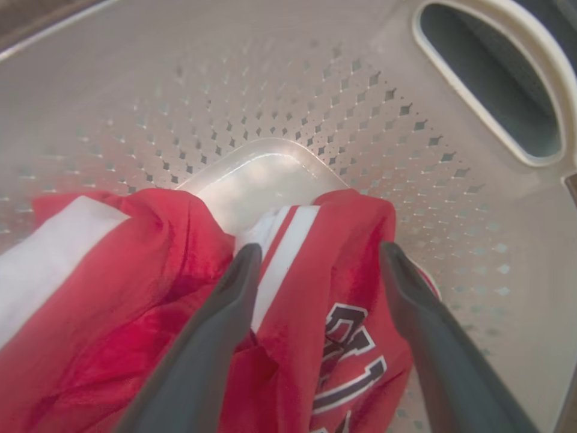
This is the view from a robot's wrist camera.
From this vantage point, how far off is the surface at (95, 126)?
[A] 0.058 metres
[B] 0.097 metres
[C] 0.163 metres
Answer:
C
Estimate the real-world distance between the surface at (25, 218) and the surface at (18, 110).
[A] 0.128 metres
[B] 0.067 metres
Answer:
B
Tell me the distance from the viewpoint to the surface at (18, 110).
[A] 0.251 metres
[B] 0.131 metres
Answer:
B
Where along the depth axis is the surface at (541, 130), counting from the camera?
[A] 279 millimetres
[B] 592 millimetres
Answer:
A
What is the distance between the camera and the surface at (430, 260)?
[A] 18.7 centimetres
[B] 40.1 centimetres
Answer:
A
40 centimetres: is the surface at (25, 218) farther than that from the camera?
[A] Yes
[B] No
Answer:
B
